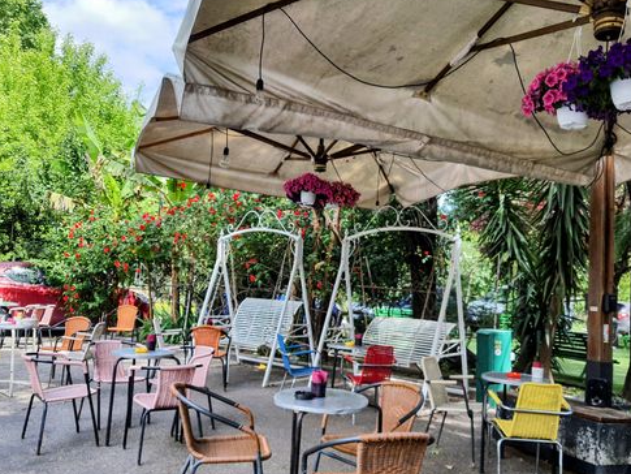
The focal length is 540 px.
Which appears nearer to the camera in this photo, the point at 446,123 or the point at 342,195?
the point at 446,123

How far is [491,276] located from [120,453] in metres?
7.47

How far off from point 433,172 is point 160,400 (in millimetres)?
4394

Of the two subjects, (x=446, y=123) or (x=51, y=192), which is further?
(x=51, y=192)

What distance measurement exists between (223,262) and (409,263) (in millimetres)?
3510

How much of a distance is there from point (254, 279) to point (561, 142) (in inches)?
241

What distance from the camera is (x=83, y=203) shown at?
1472 cm

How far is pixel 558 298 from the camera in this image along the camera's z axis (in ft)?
24.8

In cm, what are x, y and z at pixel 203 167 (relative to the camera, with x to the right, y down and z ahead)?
(-141, -88, 683)

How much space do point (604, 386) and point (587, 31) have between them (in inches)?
118

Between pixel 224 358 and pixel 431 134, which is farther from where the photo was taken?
pixel 224 358

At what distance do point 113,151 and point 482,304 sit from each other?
1137 centimetres

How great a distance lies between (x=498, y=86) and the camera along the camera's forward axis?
477 centimetres

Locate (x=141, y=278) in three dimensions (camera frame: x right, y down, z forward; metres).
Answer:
(-3.89, 0.92, 11.97)

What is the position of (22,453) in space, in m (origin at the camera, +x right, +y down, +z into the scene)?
(-2.50, 1.85, 4.53)

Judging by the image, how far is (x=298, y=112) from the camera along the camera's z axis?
3.82 meters

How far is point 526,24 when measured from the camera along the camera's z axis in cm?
425

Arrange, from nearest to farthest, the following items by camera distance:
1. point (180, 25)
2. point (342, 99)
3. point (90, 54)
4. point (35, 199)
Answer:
point (180, 25) < point (342, 99) < point (35, 199) < point (90, 54)

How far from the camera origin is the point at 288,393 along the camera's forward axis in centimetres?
373

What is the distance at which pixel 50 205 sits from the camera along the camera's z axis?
15842mm

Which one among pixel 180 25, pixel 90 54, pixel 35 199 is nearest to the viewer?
pixel 180 25

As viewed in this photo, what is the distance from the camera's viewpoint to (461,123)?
4.70 m

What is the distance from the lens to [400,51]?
4.09m
